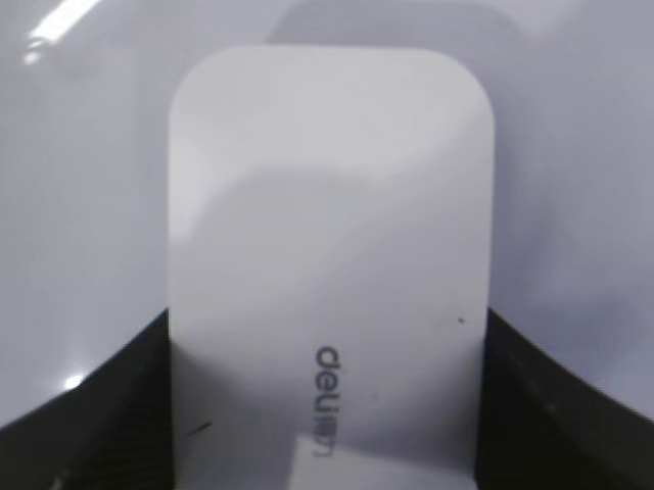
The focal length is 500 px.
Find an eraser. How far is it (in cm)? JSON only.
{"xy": [327, 224], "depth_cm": 9.4}
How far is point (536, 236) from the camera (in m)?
0.122
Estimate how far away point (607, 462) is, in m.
0.063
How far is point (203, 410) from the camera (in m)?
0.099
